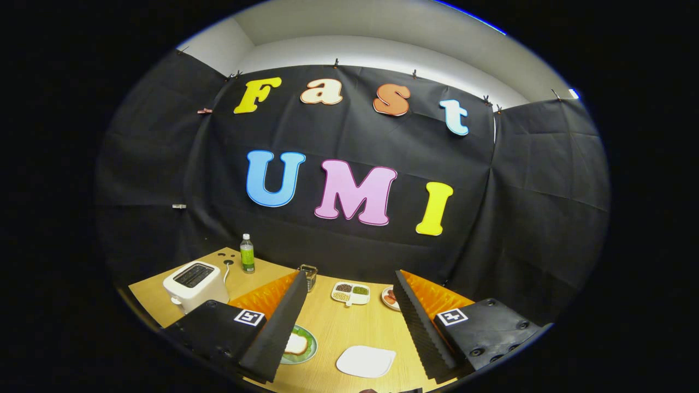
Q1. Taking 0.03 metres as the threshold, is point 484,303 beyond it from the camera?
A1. yes

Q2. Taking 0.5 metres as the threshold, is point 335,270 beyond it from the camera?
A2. yes

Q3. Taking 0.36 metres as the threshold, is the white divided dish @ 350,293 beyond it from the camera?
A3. yes

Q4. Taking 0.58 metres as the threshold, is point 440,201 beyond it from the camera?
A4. yes

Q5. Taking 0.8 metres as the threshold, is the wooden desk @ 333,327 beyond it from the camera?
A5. no

